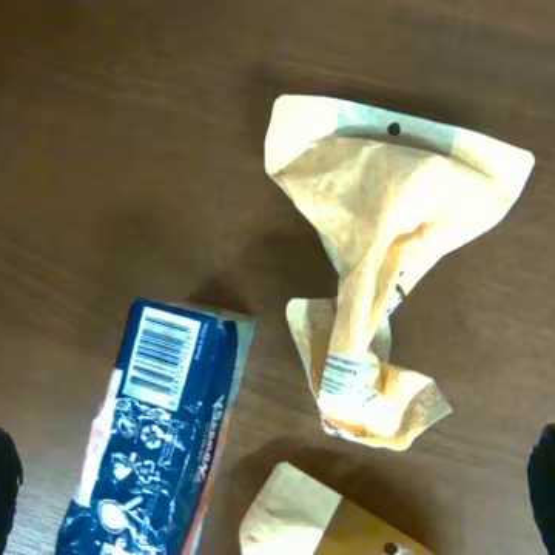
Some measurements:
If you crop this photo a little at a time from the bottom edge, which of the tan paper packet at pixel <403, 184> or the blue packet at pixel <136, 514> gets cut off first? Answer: the blue packet
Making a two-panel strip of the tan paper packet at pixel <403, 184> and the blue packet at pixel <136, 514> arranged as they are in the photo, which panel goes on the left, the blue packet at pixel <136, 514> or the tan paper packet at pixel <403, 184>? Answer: the blue packet
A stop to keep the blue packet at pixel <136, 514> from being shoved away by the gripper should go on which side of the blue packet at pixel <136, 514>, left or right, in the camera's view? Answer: left
